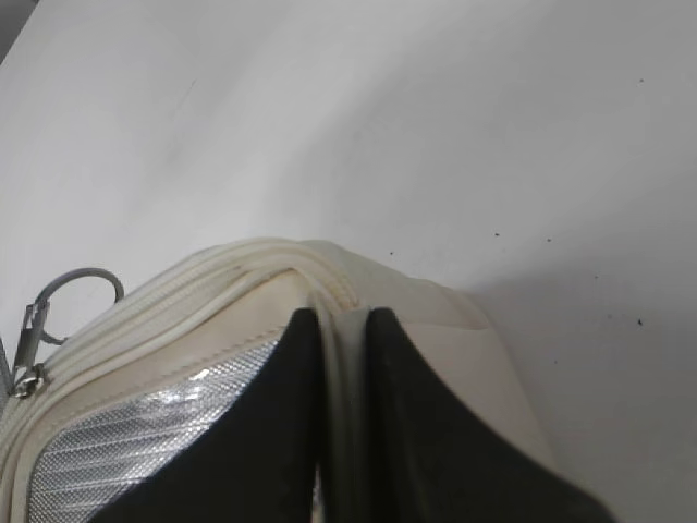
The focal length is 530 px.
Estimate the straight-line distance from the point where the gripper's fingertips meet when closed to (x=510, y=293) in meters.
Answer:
0.14

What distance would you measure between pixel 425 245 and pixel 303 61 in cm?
13.6

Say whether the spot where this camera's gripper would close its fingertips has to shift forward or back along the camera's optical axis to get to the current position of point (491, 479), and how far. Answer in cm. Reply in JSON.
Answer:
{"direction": "back", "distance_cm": 5.9}

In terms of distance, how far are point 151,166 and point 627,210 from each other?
0.30m

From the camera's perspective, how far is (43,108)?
18.58 inches

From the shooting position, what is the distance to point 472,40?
0.842 ft

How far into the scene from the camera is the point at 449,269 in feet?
0.83

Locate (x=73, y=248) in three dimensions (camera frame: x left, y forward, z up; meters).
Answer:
(0.217, 0.422, -0.006)

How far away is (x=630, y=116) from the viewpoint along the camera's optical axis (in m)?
0.22

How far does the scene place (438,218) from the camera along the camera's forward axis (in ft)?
0.84

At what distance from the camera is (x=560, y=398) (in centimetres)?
22.0

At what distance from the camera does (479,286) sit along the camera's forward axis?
0.798ft

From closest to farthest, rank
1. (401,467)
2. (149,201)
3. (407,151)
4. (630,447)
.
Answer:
(401,467)
(630,447)
(407,151)
(149,201)

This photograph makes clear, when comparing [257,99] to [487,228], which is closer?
[487,228]

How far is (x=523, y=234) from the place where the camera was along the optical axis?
23.5cm

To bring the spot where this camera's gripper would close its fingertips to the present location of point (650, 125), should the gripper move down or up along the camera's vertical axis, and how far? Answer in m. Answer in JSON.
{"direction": "up", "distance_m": 0.071}

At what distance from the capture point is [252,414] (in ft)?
0.26

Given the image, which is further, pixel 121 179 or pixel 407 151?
pixel 121 179

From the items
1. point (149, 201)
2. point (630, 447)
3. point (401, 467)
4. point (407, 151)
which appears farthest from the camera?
point (149, 201)

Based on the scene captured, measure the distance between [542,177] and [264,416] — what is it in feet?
0.62

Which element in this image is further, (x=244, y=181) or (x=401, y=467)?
(x=244, y=181)

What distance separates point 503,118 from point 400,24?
0.08m

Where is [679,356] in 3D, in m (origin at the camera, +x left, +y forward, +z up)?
(-0.120, 0.198, -0.042)

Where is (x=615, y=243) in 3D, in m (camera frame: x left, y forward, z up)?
(-0.105, 0.214, -0.001)

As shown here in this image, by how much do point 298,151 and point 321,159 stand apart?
0.058 feet

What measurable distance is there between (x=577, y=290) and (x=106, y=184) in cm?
34.1

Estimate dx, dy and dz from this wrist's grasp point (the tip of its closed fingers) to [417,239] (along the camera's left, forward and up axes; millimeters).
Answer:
(-34, 141, 27)
